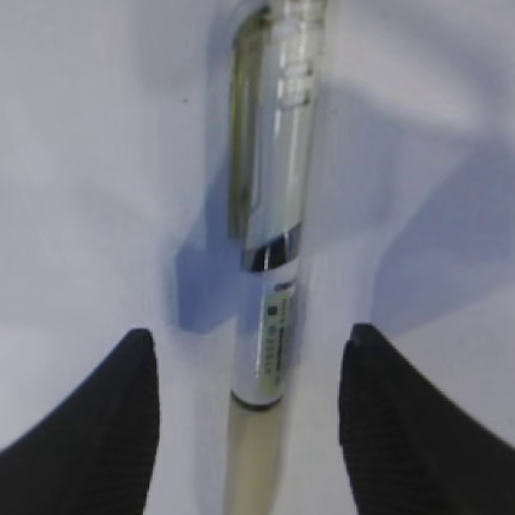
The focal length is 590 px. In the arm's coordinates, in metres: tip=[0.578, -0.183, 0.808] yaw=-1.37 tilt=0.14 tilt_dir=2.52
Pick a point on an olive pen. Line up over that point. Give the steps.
Olive pen: at (273, 267)
Where the gripper would land: (245, 338)
Error right in the image ≈ 0.005 m
Error up in the image ≈ 0.016 m
Image right, in the arm's axes = (cos(yaw), sin(yaw)) = (cos(-1.37), sin(-1.37)) = (0.199, -0.980)
Image up, in the arm's axes = (-sin(yaw), cos(yaw)) = (0.980, 0.199)
Move = error right × image right + error up × image up = 0.005 × (0.199, -0.980) + 0.016 × (0.980, 0.199) = (0.017, -0.002) m
New position = tip + move = (0.578, -0.183) + (0.017, -0.002) = (0.595, -0.185) m
Length of the move = √(0.017² + (-0.002)²) = 0.017 m
Lined up before moving (within 0.02 m)? 0.017 < 0.02, so yes
